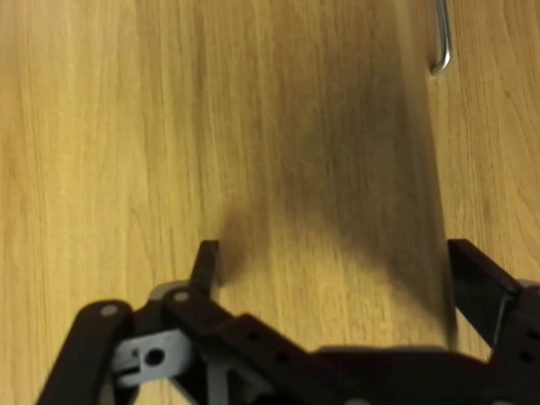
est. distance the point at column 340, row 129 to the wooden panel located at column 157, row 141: 8cm
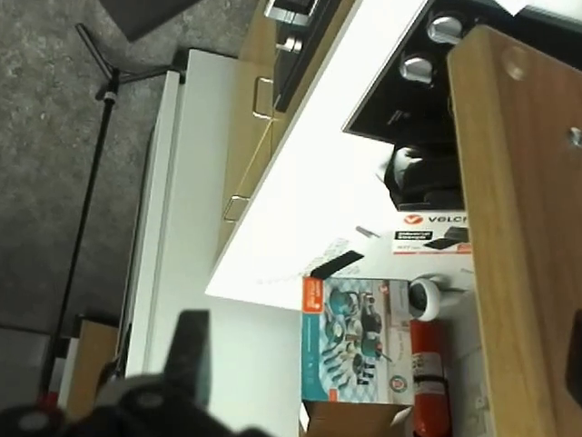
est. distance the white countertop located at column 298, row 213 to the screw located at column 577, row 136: 109cm
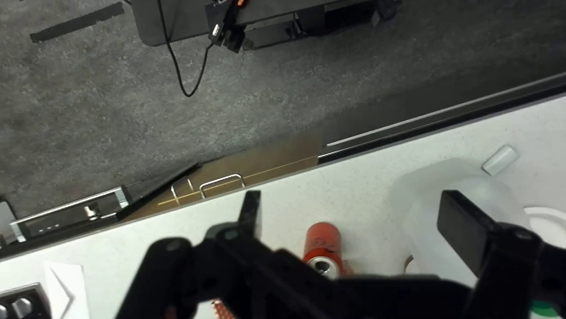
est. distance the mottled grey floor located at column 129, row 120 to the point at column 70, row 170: 47cm
